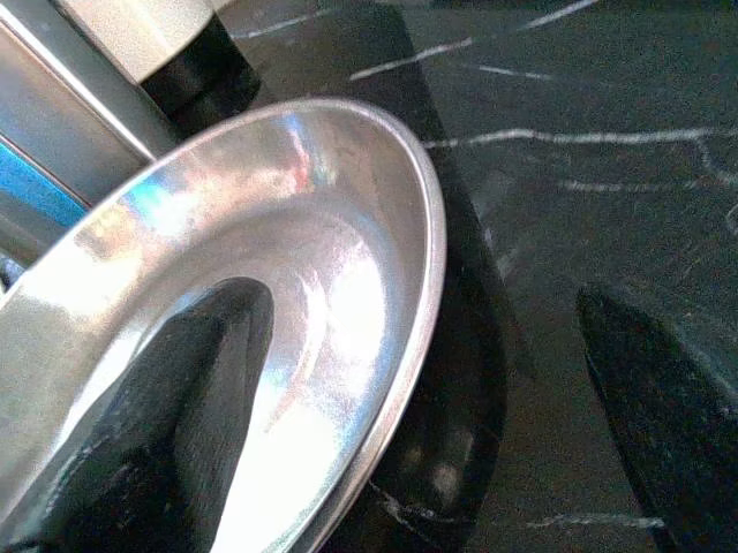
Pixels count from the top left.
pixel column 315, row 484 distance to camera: 11.6 cm
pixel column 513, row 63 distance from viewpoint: 18.5 cm
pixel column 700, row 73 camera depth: 14.2 cm
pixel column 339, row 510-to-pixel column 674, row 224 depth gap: 4.2 cm
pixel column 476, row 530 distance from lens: 9.5 cm
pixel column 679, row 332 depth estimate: 6.8 cm
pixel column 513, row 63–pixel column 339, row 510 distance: 17.6 cm
